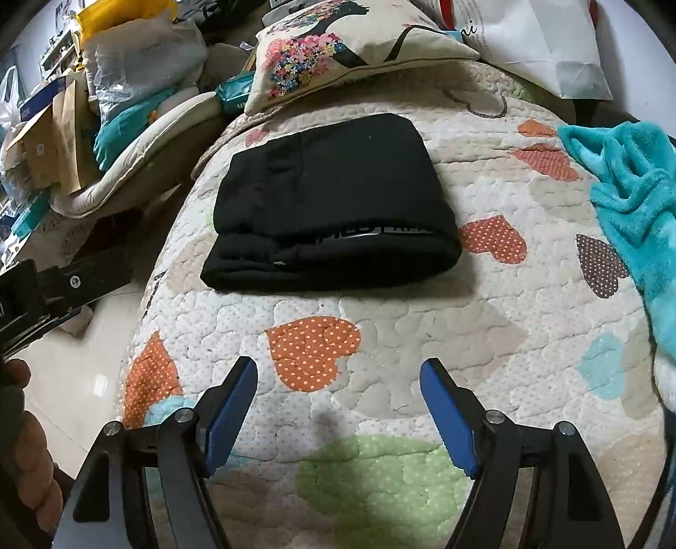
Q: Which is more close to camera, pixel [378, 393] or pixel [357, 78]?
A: Pixel [378, 393]
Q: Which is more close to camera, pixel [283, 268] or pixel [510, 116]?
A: Pixel [283, 268]
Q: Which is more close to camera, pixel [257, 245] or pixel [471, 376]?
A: Pixel [471, 376]
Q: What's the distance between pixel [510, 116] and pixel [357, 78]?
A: 257 millimetres
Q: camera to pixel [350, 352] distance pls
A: 164 millimetres
